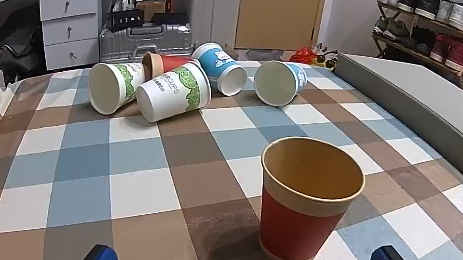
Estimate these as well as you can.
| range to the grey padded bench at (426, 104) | 44.4 centimeters |
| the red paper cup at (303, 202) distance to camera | 17.1 centimeters |
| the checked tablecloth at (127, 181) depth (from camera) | 27.7 centimeters |
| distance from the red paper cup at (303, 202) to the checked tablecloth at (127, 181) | 18.3 centimeters |
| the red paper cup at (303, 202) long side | 9.4 centimeters |
